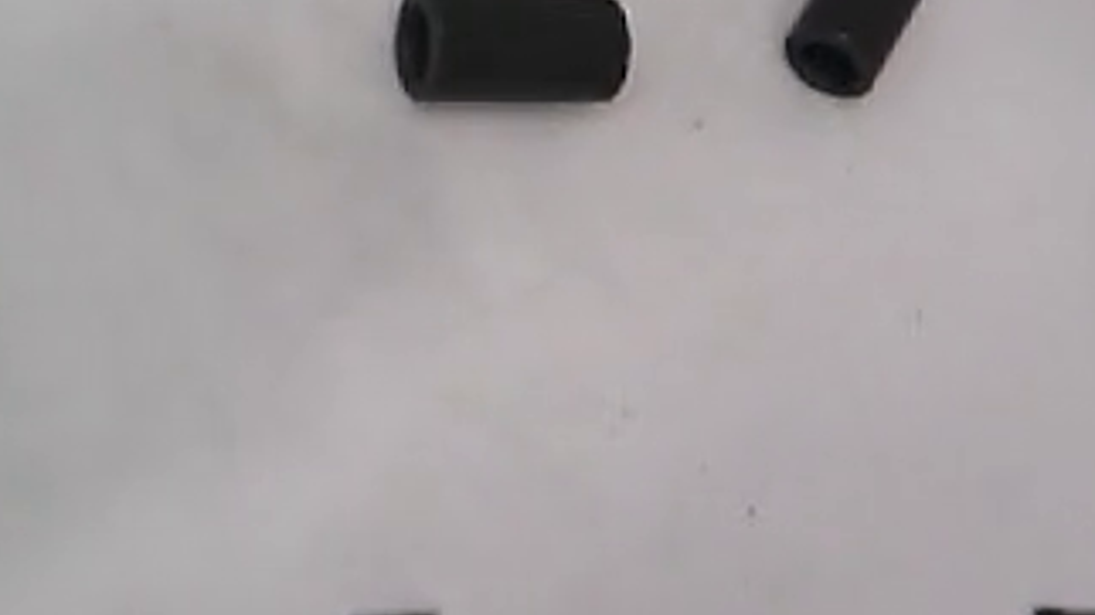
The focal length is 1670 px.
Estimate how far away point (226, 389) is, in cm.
24.3
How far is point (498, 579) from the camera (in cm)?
25.9
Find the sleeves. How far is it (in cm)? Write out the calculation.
Position in the image: (511, 49)
Endpoints: (396, 45), (630, 45)
Size in pixels = 630 − 396 = 234 px
Physical size ≈ 3.7 cm
Depth = focal length × physical size / size in pixels = 1670 × 3.7 / 234 = 26.4 cm
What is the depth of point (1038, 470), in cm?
31.6
